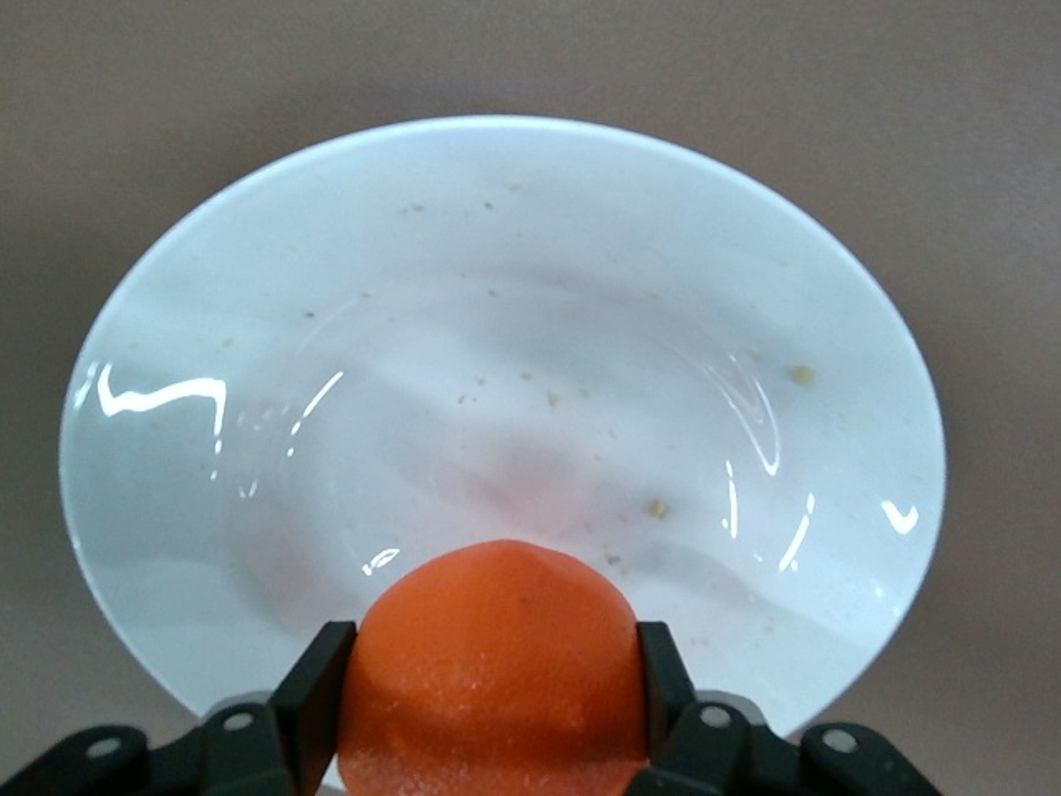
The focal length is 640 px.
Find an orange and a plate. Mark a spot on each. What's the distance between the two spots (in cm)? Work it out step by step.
Orange: pixel (494, 667), depth ~ 12.3 cm
Plate: pixel (436, 335), depth ~ 17.1 cm
Offset in the image plane ~ 7.1 cm
Depth offset = 17.1 - 12.3 = 4.8 cm
Distance = sqrt(offset in the image plane**2 + depth offset**2) = sqrt(7.1**2 + 4.8**2) = 8.6 cm
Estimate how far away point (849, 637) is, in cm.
18.6
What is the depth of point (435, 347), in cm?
17.3
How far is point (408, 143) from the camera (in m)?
0.118
